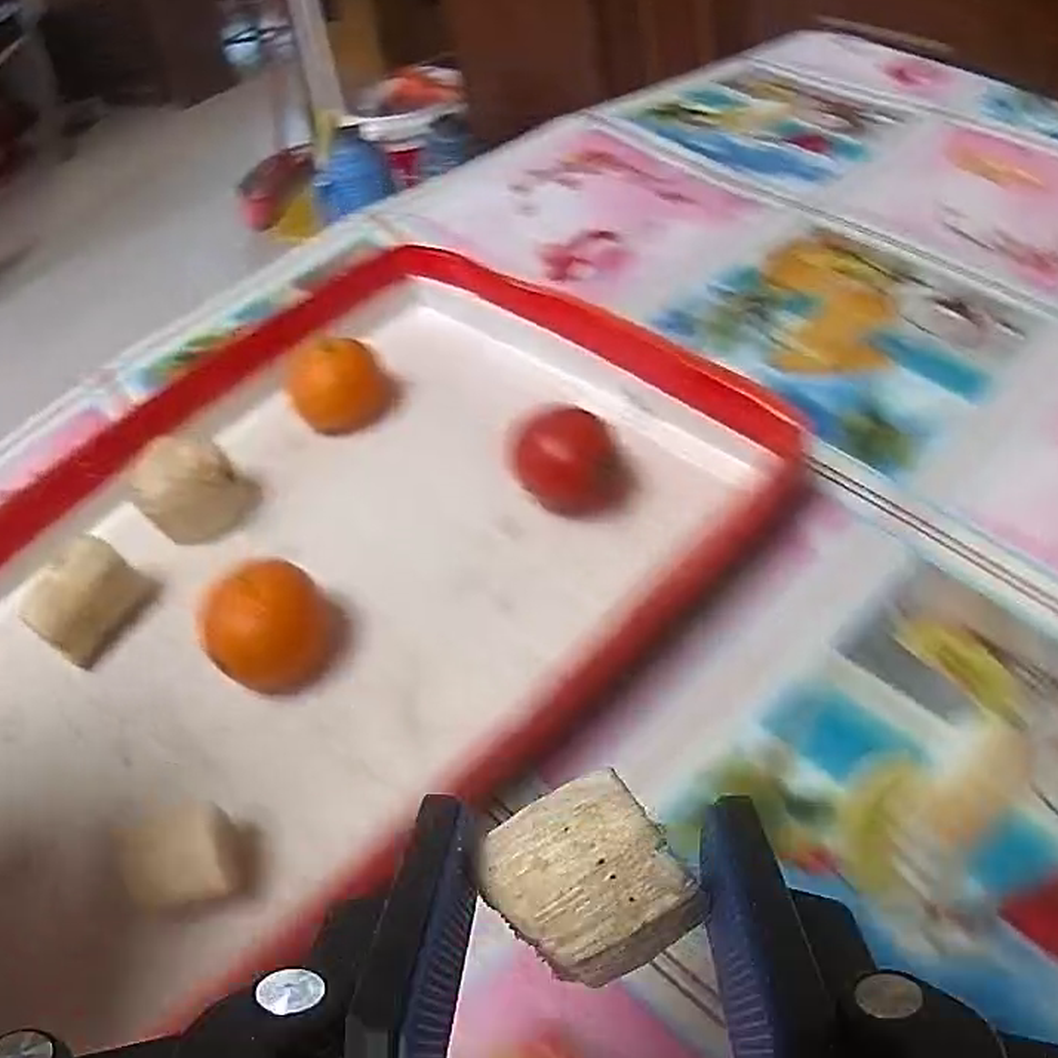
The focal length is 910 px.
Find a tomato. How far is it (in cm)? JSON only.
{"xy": [563, 455], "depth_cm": 26.0}
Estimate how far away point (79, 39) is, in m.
3.154
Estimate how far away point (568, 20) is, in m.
1.313
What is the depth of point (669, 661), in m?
0.243
